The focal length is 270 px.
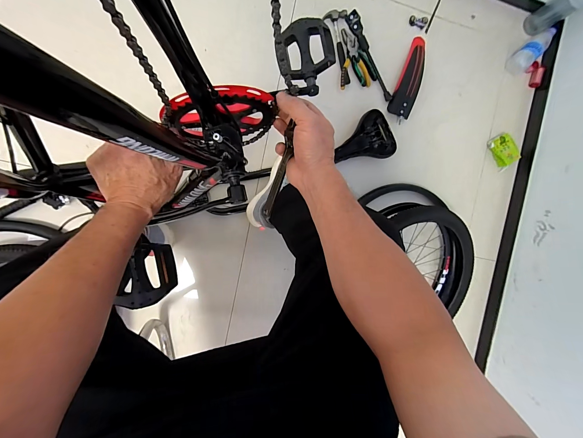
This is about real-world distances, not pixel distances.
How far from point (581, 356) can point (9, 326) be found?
117.1cm

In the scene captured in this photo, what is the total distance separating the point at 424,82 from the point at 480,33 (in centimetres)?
28.5

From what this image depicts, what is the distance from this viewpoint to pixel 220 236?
86.8cm

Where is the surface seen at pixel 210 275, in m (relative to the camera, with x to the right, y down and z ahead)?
(-0.264, 0.185, 0.877)

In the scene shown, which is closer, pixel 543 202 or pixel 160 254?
pixel 160 254

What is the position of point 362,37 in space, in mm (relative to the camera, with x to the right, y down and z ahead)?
(230, -585, 863)

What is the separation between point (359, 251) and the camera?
0.309 metres

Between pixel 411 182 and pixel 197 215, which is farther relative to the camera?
pixel 411 182

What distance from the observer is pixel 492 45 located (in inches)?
37.32

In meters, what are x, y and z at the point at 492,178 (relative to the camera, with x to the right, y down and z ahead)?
(0.752, -0.153, 0.999)

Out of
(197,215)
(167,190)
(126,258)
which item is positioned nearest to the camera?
(126,258)

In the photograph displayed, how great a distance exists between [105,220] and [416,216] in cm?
90.8

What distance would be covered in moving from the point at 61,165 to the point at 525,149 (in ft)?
4.358

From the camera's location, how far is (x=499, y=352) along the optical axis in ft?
3.107

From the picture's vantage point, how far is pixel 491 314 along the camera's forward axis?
0.989 metres

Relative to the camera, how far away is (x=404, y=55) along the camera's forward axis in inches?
35.24

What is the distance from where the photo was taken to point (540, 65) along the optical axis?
0.939 meters

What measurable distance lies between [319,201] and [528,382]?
40.95 inches

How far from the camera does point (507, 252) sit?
0.990 metres

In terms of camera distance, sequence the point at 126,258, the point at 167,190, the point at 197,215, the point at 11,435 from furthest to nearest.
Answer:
the point at 197,215, the point at 167,190, the point at 126,258, the point at 11,435

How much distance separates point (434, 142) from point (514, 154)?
0.949ft

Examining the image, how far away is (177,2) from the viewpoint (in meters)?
0.770
